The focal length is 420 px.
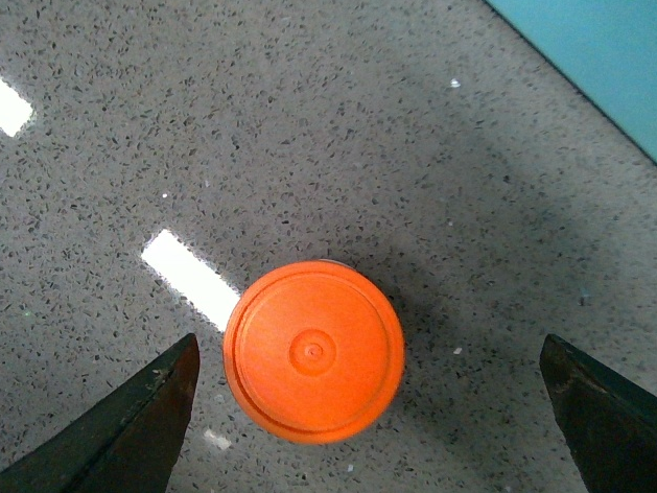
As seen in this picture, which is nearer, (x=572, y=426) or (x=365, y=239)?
(x=572, y=426)

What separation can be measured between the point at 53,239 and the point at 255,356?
0.14m

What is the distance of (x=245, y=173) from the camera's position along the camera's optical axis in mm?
183

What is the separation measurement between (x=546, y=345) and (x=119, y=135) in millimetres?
182

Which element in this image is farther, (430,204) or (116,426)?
(430,204)

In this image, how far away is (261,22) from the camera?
18.6 centimetres

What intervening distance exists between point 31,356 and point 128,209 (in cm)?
7.7

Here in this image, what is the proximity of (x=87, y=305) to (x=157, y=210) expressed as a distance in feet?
0.17

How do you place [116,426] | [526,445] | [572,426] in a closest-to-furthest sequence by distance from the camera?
[116,426] < [572,426] < [526,445]

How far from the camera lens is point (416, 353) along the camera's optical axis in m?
0.18

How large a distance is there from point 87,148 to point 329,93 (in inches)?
4.32

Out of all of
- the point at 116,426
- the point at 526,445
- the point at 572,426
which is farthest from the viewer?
the point at 526,445

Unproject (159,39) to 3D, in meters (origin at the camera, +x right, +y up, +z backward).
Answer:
(-0.075, 0.093, -0.185)

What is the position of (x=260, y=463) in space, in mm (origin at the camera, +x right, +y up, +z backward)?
(-29, -94, -177)

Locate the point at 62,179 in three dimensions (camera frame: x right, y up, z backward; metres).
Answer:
(-0.118, 0.030, -0.182)

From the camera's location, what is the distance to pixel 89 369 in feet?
0.59

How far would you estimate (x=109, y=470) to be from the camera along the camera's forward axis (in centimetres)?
6.4

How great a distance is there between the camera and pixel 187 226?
0.18 m

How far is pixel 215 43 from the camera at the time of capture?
18.5 centimetres

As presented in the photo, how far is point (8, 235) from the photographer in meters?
0.18

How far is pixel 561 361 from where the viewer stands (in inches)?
3.60

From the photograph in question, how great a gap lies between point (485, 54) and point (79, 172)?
0.19m

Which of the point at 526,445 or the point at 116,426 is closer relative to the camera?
the point at 116,426
